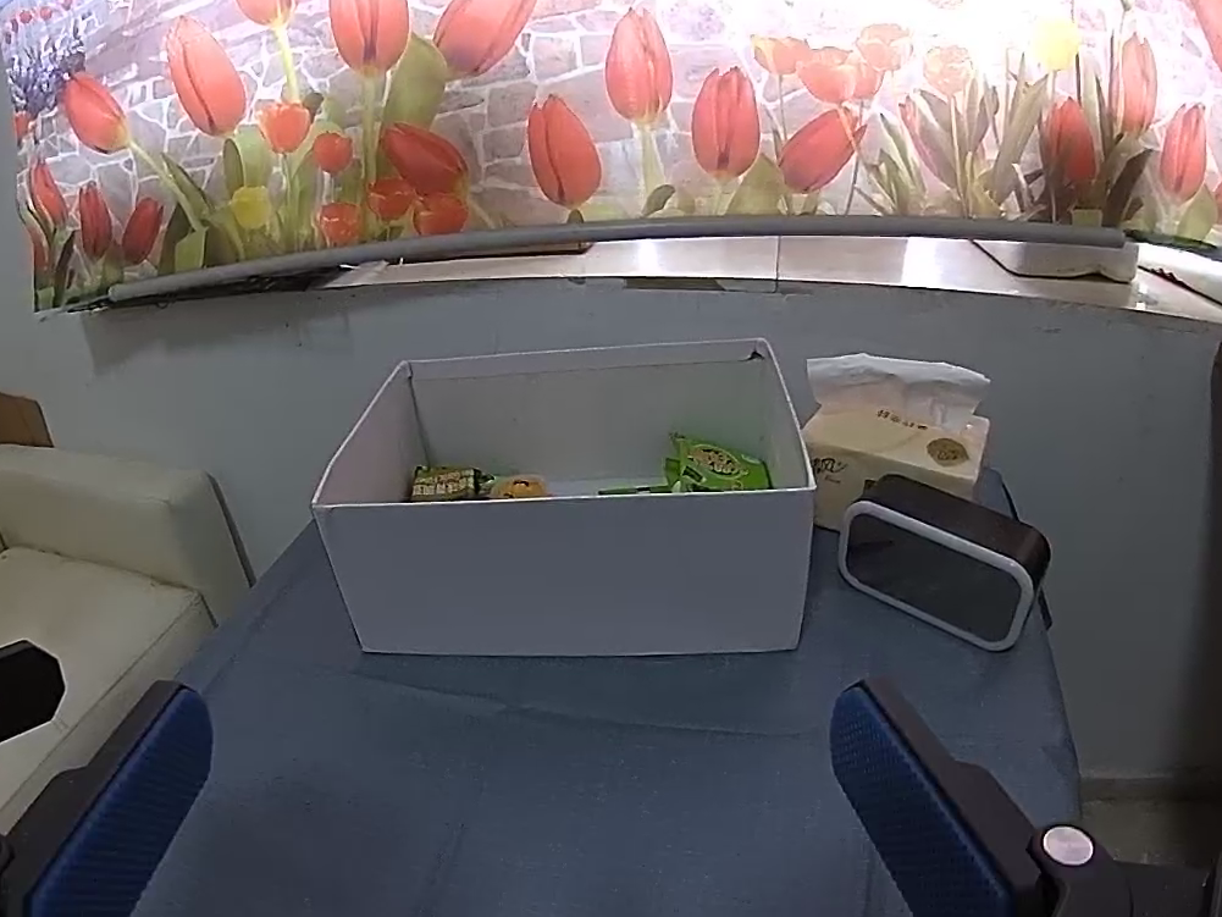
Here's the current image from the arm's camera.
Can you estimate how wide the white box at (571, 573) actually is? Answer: Around 27.6 cm
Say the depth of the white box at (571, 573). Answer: Around 41.9 cm
